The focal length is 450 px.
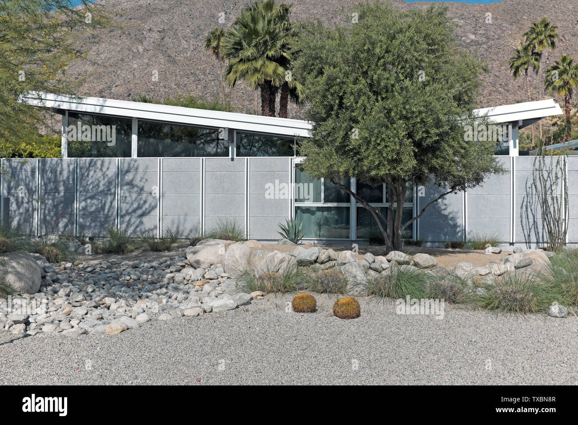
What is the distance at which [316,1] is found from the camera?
225ft

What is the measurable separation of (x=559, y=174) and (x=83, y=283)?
12.2 m

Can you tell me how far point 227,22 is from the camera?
6744 centimetres

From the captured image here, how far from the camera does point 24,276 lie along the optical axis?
7.74 meters

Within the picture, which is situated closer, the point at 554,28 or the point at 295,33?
the point at 295,33

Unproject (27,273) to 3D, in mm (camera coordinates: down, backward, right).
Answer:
(1066, -7828, -4556)

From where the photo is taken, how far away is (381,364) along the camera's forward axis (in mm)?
4586

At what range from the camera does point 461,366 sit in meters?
4.51

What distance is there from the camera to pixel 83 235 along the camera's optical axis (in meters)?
13.4

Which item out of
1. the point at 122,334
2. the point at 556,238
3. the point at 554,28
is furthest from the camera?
the point at 554,28

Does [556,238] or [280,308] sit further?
[556,238]

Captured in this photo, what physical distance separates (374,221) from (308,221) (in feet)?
6.32

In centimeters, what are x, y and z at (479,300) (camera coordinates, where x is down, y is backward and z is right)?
(132, -675, 287)

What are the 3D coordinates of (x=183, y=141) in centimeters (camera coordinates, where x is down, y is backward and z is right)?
(-218, -1378, -324)

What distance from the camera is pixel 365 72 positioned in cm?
886

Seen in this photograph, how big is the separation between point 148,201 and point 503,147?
10501 mm

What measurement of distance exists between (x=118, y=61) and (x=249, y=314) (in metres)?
56.9

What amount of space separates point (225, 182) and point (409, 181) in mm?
5433

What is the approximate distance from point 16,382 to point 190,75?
52.9 meters

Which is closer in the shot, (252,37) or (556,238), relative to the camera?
(556,238)

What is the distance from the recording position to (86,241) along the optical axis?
13031 millimetres

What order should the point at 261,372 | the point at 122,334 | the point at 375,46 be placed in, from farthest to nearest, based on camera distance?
the point at 375,46 > the point at 122,334 > the point at 261,372

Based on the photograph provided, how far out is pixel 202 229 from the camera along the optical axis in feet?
44.3
